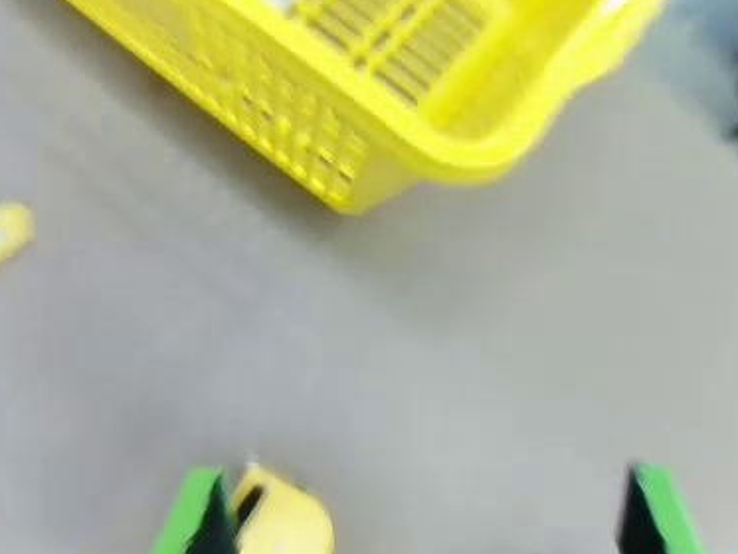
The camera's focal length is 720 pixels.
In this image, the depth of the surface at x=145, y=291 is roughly 37.2 centimeters.
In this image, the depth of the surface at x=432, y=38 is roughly 43.1 centimeters.
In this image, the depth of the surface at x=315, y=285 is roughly 39.2 centimeters.
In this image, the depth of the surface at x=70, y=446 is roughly 34.8 centimeters.
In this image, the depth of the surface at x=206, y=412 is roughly 36.7 centimeters.
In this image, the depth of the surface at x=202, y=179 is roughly 39.0 centimeters.
